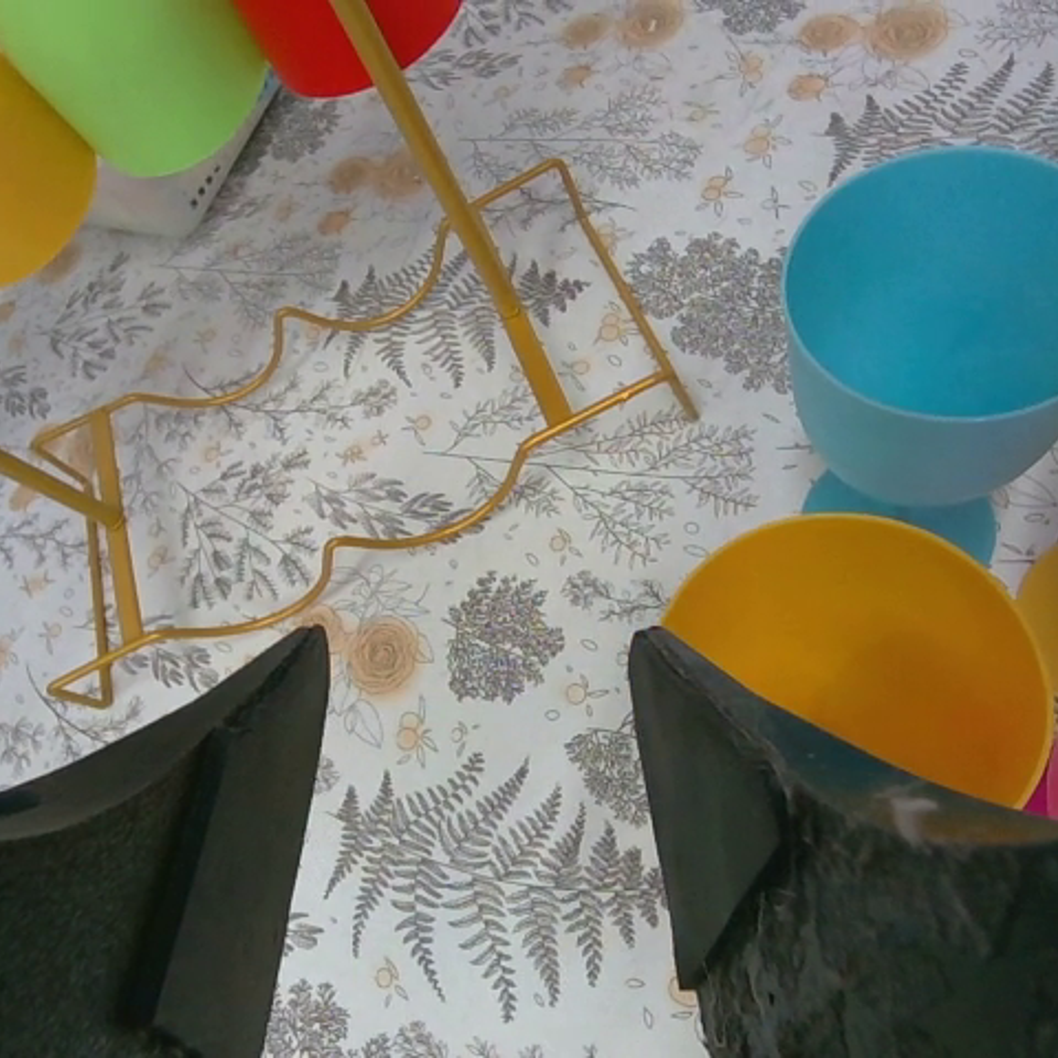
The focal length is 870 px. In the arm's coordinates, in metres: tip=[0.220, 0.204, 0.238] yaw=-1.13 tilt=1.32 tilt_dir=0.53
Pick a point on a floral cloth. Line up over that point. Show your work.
Floral cloth: at (483, 915)
Spot straight below the gripper: (684, 809)
Gap right in the image ≈ -0.086 m
Gap up in the image ≈ -0.039 m
Image right, in the arm's axes = (cos(yaw), sin(yaw)) = (cos(-1.13), sin(-1.13)) = (0.427, -0.904)
Image up, in the arm's axes = (-sin(yaw), cos(yaw)) = (0.904, 0.427)
Move = gap right · image right + gap up · image up = -0.086 · (0.427, -0.904) + (-0.039) · (0.904, 0.427) = (-0.072, 0.061) m
Goal = tip + move = (0.220, 0.204) + (-0.072, 0.061) = (0.148, 0.265) m
Distance to move = √((-0.072)² + 0.061²) = 0.094 m
Lined up before the move (within 0.02 m)? 0.094 ≥ 0.02, so no
